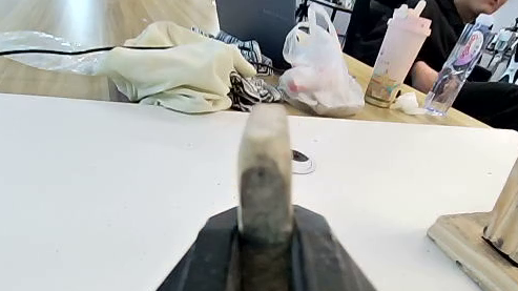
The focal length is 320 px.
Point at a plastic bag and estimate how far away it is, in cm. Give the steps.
Pixel: (318, 85)
Edge pixels: (279, 83), (342, 55)
Apparent size = sqrt((342 - 279)^2 + (83 - 55)^2) = 69 px
Actual size ≈ 12.0 cm
Distance = focal length * actual size / apparent size = 320 * 12.0 / 69 = 55.7 cm
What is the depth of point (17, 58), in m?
0.436
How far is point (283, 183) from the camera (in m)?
0.071
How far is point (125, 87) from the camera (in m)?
0.398
